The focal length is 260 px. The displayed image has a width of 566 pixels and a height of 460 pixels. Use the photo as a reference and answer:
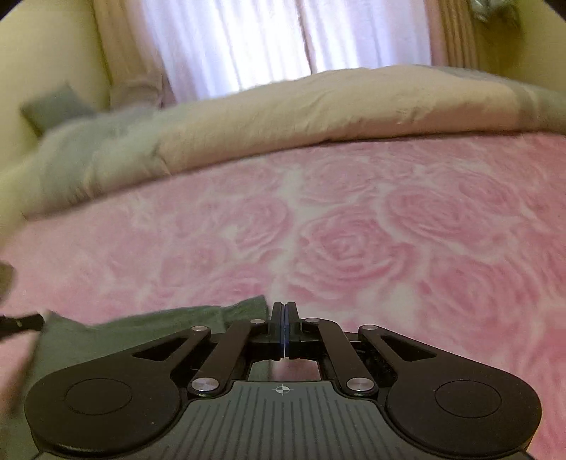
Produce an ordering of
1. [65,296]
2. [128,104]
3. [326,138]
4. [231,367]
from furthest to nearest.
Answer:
1. [128,104]
2. [326,138]
3. [65,296]
4. [231,367]

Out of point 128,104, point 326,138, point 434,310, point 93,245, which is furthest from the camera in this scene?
point 128,104

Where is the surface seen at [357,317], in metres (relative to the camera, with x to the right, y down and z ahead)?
(0.057, 0.052, 0.188)

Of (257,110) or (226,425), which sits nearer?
(226,425)

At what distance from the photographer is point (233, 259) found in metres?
0.279

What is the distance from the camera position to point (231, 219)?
34.7 centimetres

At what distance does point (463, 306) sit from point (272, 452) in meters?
0.193

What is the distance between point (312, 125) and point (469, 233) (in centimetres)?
35.1

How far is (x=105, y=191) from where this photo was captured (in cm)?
58.1

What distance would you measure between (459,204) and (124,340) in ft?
1.237

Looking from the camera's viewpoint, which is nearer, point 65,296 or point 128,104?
point 65,296

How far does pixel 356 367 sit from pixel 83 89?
198.0 centimetres

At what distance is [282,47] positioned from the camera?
1.230 meters

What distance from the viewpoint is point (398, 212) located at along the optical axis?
0.921ft

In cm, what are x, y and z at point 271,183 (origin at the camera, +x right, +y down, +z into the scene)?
(-1.5, -9.9, 40.1)

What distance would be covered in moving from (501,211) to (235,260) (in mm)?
322

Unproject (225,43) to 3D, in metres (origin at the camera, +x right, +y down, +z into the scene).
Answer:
(-0.336, -1.232, 1.225)

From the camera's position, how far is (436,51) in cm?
107.0

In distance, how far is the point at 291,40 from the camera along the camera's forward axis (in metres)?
1.197

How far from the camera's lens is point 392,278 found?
0.209 meters

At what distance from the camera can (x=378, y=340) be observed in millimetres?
80

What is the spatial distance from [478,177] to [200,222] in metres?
0.418

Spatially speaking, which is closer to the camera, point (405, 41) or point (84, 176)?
point (84, 176)
